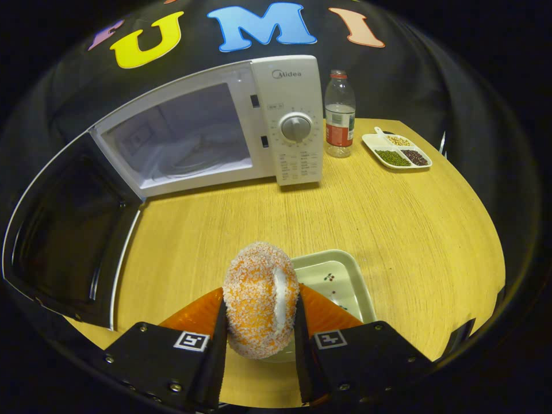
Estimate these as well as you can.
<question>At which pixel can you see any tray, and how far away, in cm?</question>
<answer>(345,276), 22.1 centimeters</answer>
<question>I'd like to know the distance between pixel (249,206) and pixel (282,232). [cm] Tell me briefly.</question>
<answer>Looks like 8.5 centimeters.</answer>
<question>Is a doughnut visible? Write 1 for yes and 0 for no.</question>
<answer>1</answer>
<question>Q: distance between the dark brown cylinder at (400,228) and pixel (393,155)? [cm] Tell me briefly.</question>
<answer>I'd need a view that shows the dark brown cylinder, and this one doesn't.</answer>
